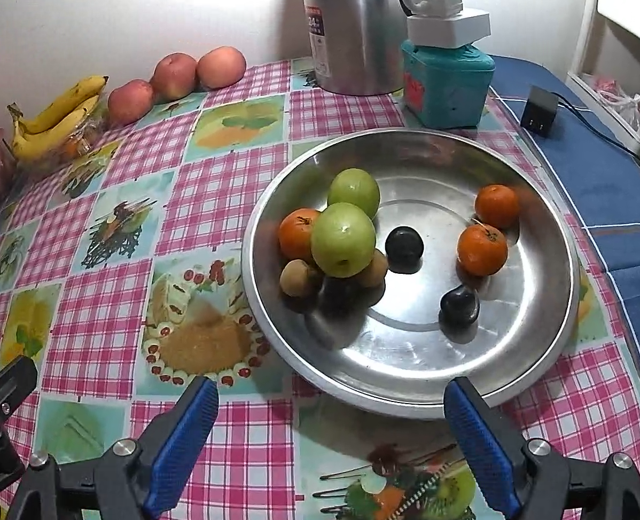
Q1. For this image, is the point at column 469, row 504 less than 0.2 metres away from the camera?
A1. Yes

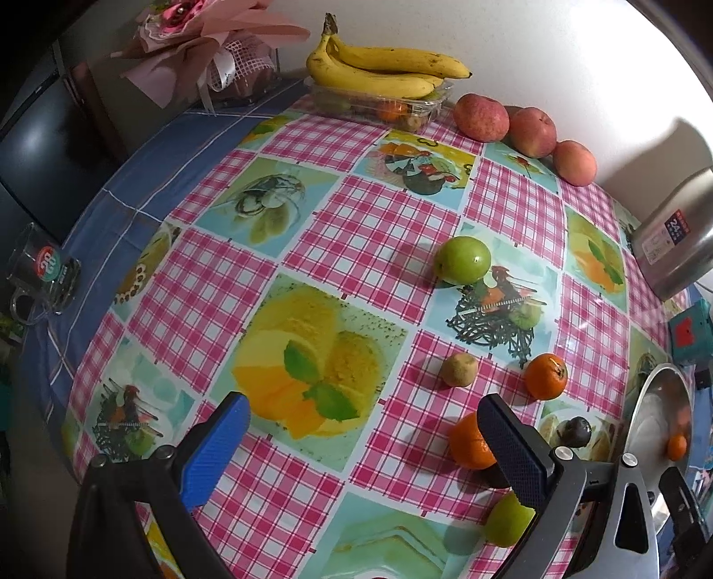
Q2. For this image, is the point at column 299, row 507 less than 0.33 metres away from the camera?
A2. Yes

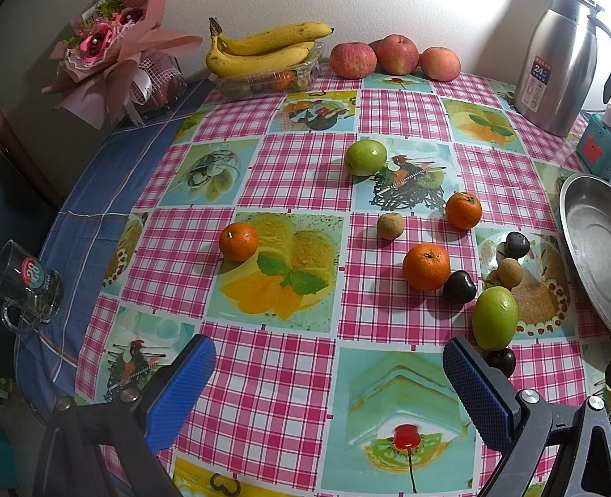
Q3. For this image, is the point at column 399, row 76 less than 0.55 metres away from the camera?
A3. Yes

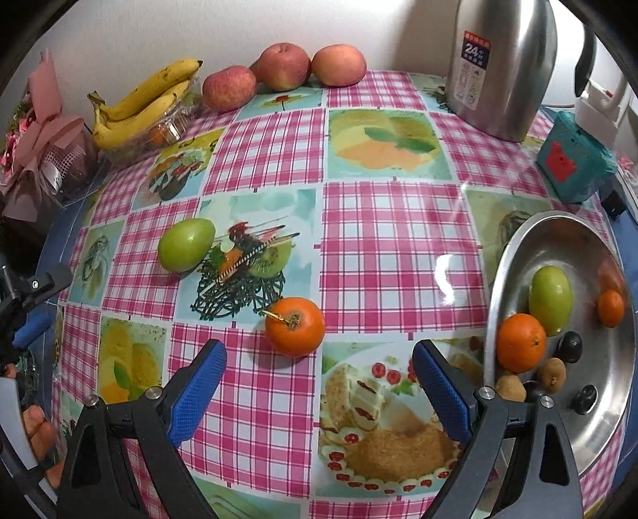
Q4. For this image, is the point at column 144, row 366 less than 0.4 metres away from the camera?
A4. Yes

